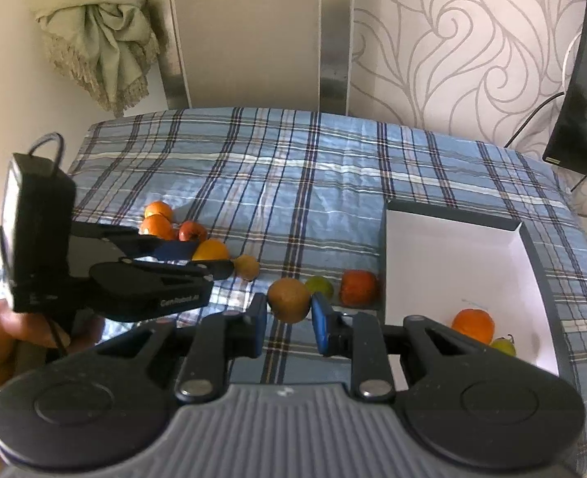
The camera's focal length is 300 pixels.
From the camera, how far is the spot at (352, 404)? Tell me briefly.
About 0.053 meters from the camera.
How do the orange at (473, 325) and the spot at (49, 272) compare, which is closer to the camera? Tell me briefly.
Should be the spot at (49, 272).
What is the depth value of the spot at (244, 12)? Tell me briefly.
It's about 0.435 meters away.
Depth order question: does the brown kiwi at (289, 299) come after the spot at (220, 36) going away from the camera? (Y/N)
N
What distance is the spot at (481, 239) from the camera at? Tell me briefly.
0.296 meters or so.
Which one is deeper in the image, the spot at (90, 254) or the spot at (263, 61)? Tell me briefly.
Probably the spot at (263, 61).
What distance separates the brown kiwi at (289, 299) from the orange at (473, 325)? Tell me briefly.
It comes to 0.166 meters.
